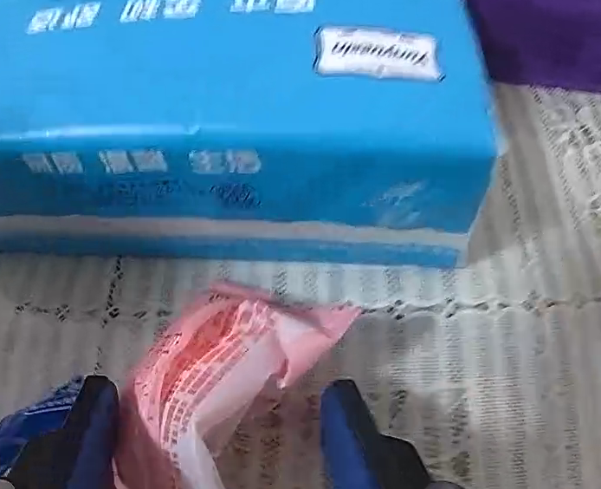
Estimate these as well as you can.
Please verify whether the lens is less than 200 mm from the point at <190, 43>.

Yep

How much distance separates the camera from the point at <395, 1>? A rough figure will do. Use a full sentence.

Measured from the camera, the point at <395, 1> is 119 mm away.

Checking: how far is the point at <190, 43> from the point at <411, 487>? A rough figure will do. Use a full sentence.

The point at <190, 43> and the point at <411, 487> sit about 102 mm from each other.

